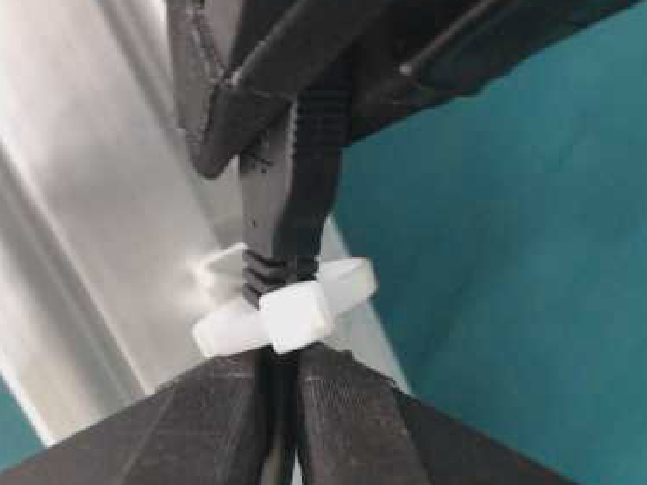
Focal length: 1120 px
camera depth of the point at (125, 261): 0.182 m.
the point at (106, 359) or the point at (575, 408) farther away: The point at (575, 408).
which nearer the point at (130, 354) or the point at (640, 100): The point at (130, 354).
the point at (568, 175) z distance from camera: 0.228 m.
